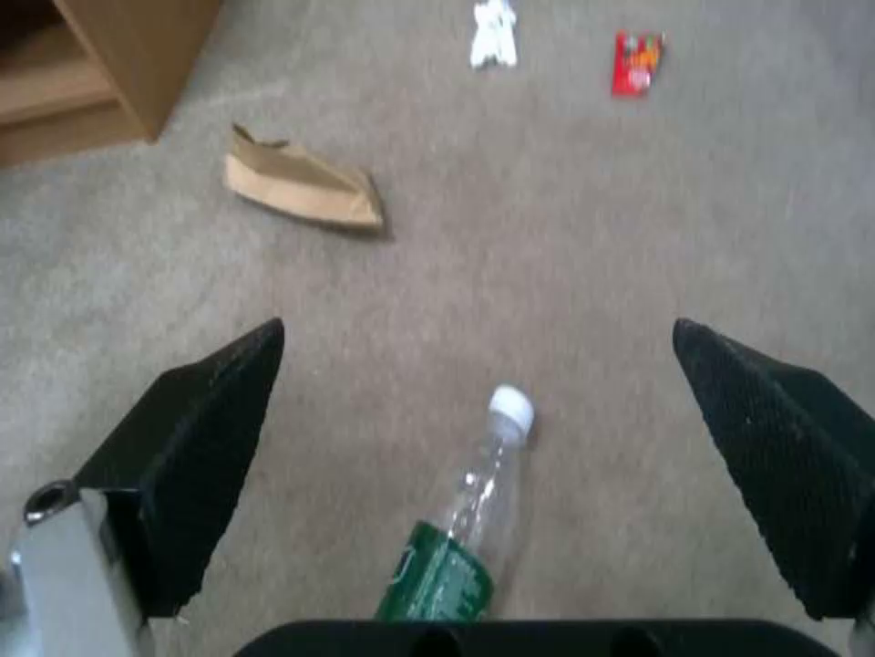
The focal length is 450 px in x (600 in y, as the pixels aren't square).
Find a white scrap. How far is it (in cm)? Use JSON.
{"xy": [493, 31], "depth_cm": 57.3}
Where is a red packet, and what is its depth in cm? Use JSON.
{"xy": [635, 64], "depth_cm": 48.0}
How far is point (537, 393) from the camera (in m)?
0.332
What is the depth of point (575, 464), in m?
0.306
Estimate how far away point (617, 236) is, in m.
0.381
